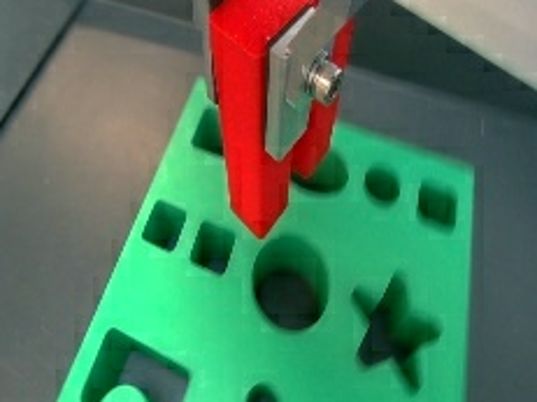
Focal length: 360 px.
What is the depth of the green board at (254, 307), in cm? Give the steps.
Real size ≈ 22.9 cm
Endpoints: (116, 269), (465, 367)
Size in the image = √((465 − 116)² + (367 − 269)²) = 362 px
Distance from the camera = focal length × real size ÷ size in the image = 360 × 22.9 ÷ 362 = 22.8 cm
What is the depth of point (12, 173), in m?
0.353
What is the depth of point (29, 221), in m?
0.330
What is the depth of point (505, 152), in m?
0.333
